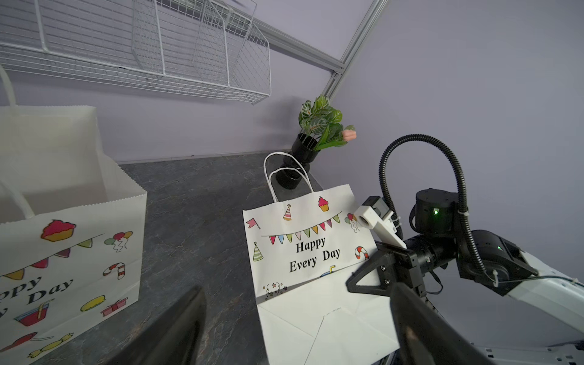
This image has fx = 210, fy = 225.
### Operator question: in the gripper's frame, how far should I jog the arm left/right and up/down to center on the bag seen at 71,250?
Left: 21.5cm / down: 5.8cm.

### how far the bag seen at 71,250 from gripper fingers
23.9cm.

